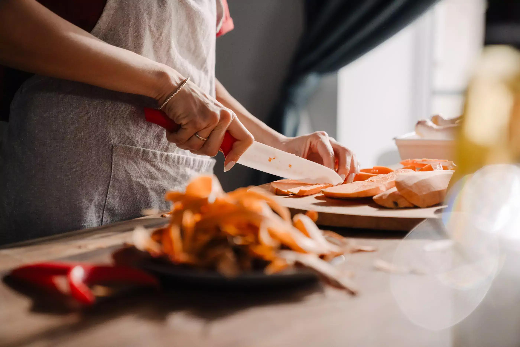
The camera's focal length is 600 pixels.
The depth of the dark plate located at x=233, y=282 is 49.6 cm.
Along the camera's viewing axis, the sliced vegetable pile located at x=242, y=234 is 53.2 cm out.
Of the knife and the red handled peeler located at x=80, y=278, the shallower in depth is the red handled peeler.
